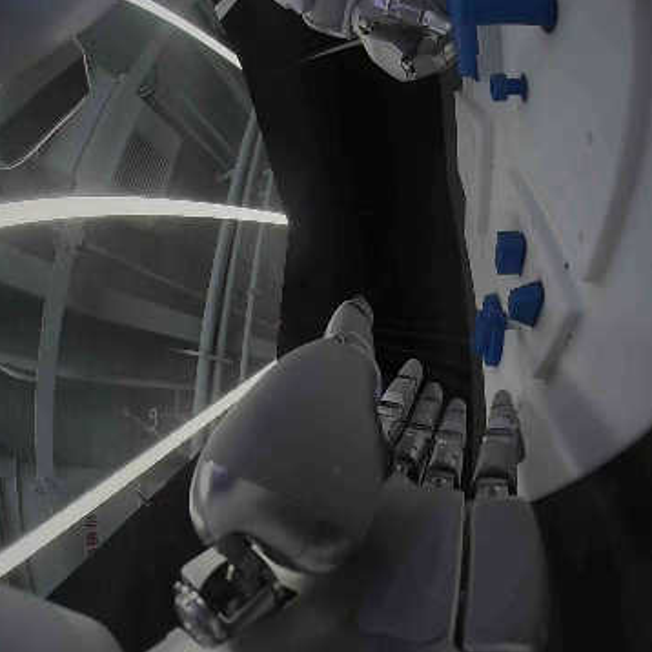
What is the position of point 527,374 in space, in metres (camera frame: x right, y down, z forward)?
(0.116, 0.023, 0.115)

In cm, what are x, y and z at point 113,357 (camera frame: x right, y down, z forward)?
(-184.1, 23.2, 170.8)

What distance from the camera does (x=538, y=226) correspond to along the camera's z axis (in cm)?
8.5

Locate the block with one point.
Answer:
(496, 10)

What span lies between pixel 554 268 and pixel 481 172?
0.135 m

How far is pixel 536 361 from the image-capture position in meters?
0.090

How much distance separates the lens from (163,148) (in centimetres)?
205.4

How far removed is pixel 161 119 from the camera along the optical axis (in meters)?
1.961

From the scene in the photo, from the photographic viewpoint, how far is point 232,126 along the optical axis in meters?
2.755

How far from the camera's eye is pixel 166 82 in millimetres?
1887

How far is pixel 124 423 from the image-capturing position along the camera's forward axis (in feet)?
6.099

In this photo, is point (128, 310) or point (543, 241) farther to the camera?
point (128, 310)

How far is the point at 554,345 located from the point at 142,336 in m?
2.559

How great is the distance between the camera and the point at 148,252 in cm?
188.7

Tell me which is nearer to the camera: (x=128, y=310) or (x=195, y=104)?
(x=128, y=310)

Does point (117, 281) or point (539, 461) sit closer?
point (539, 461)

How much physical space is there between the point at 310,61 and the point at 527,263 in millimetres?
1396

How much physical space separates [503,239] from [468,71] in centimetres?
9.5
